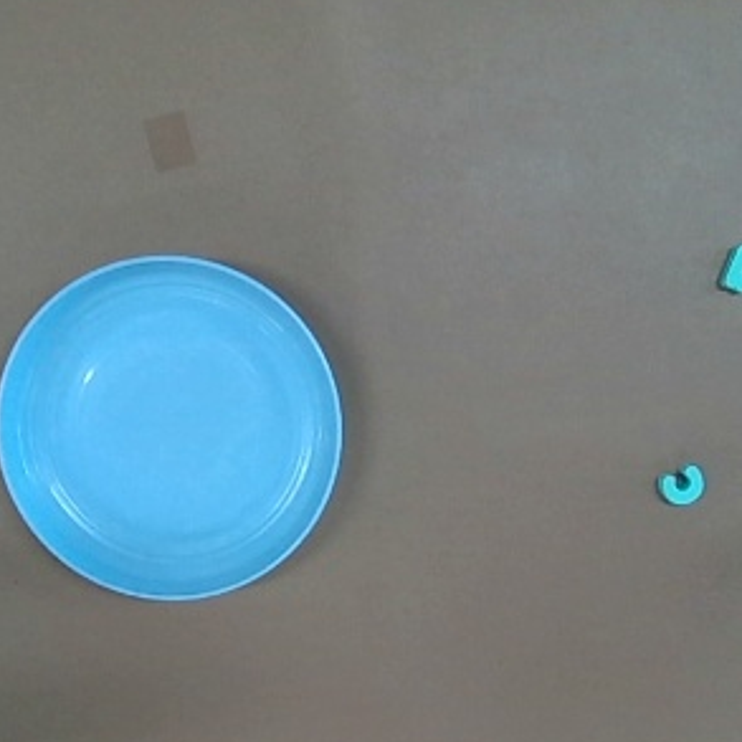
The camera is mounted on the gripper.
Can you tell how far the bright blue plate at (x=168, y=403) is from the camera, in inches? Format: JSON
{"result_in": 22.6}
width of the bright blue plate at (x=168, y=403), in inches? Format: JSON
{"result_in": 7.7}
